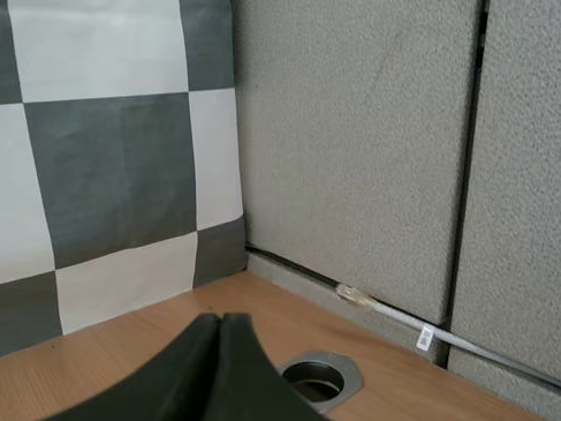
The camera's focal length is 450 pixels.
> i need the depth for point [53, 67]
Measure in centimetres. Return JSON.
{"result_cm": 38.0}
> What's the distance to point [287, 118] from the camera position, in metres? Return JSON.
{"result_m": 0.490}
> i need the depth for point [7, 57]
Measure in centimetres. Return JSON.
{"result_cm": 35.4}
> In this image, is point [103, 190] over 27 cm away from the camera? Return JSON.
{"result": true}
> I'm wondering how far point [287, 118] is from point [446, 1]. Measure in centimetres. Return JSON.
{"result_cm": 20.1}
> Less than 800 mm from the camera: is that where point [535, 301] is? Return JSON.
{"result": true}
